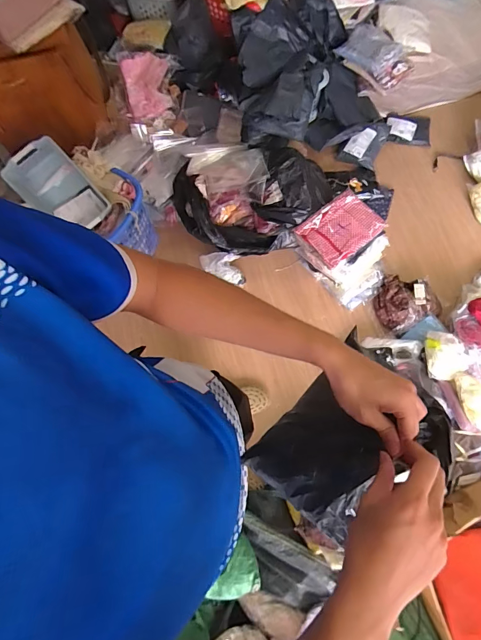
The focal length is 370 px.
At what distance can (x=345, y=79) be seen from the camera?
6.034ft

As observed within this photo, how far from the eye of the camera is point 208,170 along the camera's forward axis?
157.2 cm

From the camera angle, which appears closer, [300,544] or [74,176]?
[300,544]

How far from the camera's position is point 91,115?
1.529 metres

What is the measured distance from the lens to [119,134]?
169.9 cm

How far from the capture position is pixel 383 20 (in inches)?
71.58

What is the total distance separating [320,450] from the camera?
44.3 cm

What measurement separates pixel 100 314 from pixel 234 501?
28.3 cm

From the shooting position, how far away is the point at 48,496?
0.261 metres

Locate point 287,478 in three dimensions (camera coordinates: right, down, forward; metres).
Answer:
(0.065, 0.192, 0.454)

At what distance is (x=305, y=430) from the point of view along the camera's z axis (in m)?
0.472

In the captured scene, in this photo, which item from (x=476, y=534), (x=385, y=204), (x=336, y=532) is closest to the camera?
(x=336, y=532)

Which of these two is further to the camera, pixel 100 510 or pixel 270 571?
pixel 270 571

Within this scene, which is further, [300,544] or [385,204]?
[385,204]

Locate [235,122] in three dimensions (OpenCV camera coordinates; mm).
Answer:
(1, -883, 1635)

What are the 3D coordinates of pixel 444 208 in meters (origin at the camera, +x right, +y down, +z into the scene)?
(1.000, -0.540, 1.633)

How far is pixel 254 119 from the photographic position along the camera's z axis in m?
1.559

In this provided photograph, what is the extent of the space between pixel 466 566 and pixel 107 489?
1205mm

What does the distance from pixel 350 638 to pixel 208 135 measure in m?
1.785

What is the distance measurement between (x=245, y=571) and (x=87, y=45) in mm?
2156

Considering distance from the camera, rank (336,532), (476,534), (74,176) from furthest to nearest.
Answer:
1. (74,176)
2. (476,534)
3. (336,532)

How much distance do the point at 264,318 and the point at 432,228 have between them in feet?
5.206

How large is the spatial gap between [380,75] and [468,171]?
65.9 cm
